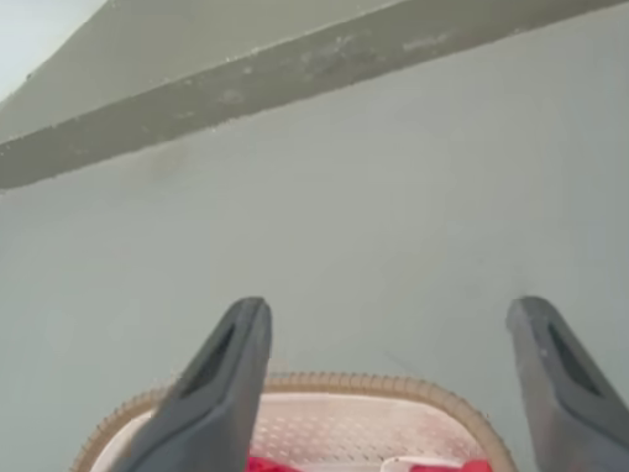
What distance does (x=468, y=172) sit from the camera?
0.487m

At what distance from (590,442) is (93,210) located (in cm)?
73.7

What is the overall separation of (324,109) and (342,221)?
14.2 cm

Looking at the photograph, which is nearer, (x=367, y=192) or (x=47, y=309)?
(x=367, y=192)

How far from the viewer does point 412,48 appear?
1.860ft

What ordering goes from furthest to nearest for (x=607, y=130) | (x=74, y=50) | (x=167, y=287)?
1. (x=74, y=50)
2. (x=167, y=287)
3. (x=607, y=130)

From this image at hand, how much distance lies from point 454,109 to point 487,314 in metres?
0.199

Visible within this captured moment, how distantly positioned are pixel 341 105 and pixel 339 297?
0.210 metres

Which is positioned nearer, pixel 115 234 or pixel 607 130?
pixel 607 130

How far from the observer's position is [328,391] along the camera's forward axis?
11.76 inches

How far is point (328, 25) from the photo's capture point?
0.564 meters

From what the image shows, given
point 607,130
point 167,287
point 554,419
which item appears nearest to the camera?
point 554,419

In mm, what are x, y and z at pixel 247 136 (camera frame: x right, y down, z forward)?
(-69, -105, 658)

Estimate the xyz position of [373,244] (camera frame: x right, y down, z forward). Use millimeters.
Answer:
(51, 8, 504)

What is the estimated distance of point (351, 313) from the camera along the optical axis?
1.584 ft

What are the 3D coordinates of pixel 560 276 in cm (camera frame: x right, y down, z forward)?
(17.1, 2.8, 40.4)

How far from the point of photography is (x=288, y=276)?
53.7 centimetres

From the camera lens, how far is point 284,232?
0.566m

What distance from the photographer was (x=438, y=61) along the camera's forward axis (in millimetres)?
566

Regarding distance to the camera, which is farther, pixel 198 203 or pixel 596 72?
pixel 198 203

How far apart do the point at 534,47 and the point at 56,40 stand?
2.082 ft

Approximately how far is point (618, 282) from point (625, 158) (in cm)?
9.8

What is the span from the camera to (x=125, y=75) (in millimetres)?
710
